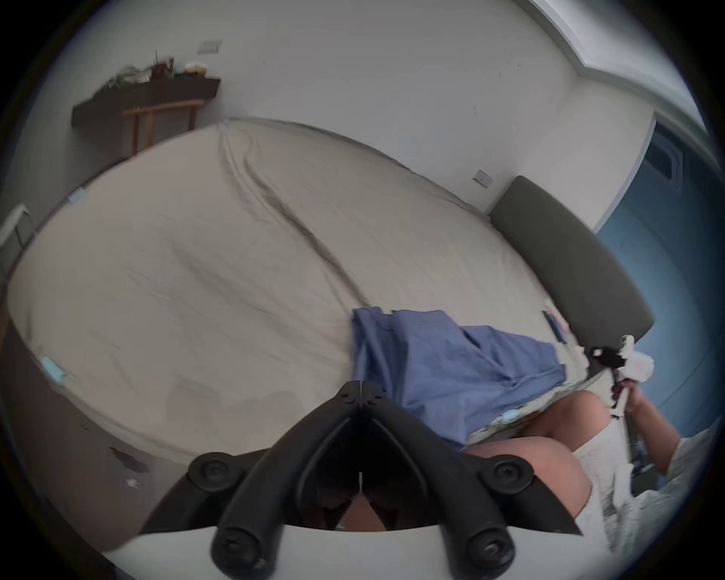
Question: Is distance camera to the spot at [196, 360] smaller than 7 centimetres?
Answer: No

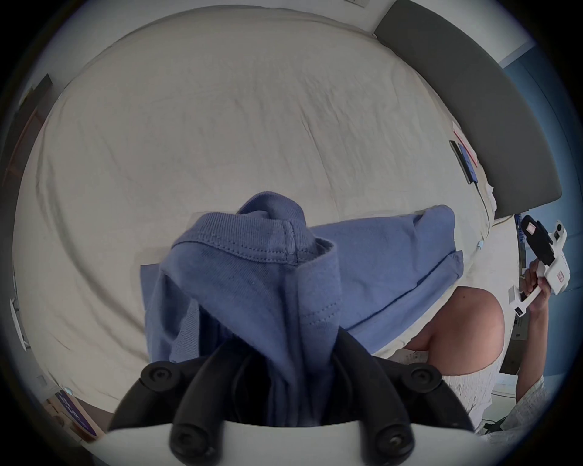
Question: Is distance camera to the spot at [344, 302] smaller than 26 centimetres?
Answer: Yes

